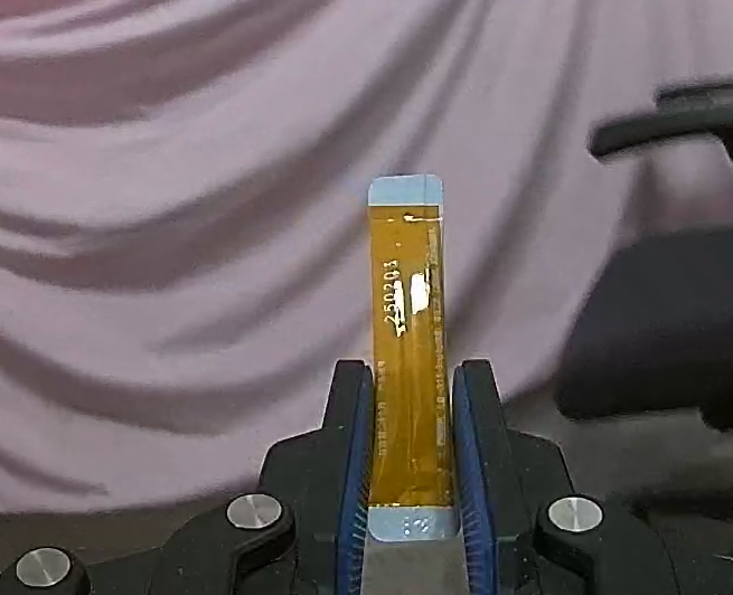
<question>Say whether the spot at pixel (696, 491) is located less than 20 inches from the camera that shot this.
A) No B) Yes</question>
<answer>A) No</answer>
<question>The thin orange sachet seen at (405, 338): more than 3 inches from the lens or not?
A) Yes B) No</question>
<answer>A) Yes</answer>
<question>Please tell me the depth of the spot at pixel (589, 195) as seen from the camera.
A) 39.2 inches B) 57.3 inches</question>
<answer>A) 39.2 inches</answer>
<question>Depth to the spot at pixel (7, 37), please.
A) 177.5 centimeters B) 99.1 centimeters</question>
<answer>B) 99.1 centimeters</answer>
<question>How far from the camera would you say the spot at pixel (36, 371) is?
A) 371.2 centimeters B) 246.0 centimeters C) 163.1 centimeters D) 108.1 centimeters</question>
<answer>D) 108.1 centimeters</answer>
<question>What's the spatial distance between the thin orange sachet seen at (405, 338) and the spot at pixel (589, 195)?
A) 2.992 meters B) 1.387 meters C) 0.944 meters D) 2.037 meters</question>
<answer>C) 0.944 meters</answer>
